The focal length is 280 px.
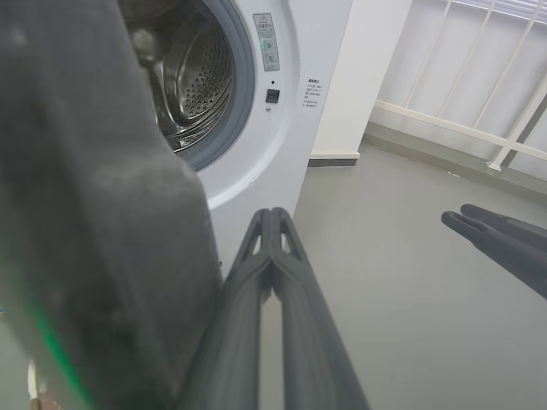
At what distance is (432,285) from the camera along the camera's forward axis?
847mm

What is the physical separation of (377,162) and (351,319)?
1.025 m

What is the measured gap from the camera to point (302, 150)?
54.2 centimetres

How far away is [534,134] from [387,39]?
3.479 feet

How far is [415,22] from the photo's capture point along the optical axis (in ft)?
5.008

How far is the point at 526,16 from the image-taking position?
1218 millimetres

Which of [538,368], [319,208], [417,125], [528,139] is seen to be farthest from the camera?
[417,125]

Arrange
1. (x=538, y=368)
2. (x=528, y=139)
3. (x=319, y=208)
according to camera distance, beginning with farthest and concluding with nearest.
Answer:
1. (x=528, y=139)
2. (x=319, y=208)
3. (x=538, y=368)

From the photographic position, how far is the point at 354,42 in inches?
41.67

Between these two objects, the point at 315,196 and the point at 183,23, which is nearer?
the point at 183,23

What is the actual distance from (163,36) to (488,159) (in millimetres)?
1847

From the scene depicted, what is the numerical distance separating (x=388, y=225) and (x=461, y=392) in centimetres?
56.8

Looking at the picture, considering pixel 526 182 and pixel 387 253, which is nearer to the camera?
pixel 387 253

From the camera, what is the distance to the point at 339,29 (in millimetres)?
420

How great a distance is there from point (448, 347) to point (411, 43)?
1652mm

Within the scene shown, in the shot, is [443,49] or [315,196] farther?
[443,49]

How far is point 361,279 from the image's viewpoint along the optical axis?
2.677ft

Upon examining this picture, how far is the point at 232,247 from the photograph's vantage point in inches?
24.27

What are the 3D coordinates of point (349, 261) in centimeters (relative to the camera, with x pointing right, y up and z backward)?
(23.5, -17.7, -86.9)

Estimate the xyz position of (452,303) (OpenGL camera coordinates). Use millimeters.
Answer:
(523, -290, -801)

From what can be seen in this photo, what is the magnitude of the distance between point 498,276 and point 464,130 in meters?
1.053

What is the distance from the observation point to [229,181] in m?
0.549

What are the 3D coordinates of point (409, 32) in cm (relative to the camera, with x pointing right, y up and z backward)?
(79.3, 101.0, -155.5)
